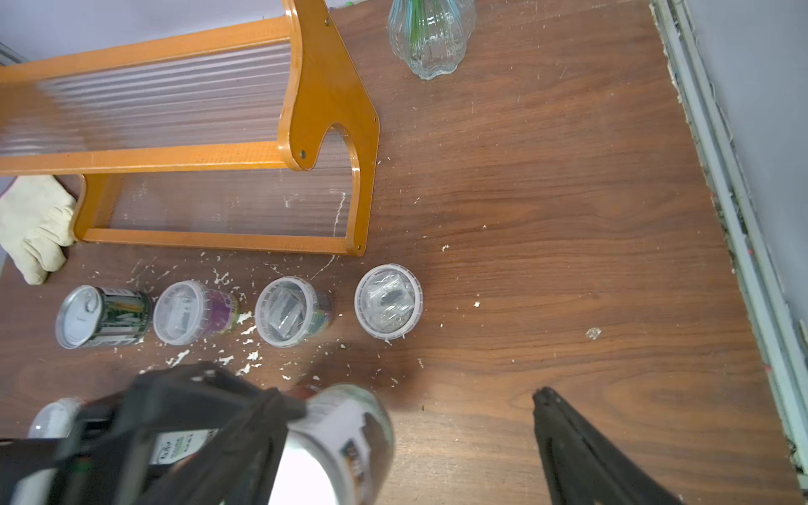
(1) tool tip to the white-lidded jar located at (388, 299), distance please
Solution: 19.0 cm away.
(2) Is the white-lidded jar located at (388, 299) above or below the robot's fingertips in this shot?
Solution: In the shot, the white-lidded jar located at (388, 299) is above the robot's fingertips.
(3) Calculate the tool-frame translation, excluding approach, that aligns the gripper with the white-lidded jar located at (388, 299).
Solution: Move 1.9 cm to the left and 8.4 cm down.
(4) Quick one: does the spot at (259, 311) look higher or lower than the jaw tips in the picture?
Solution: The spot at (259, 311) is higher in the picture.
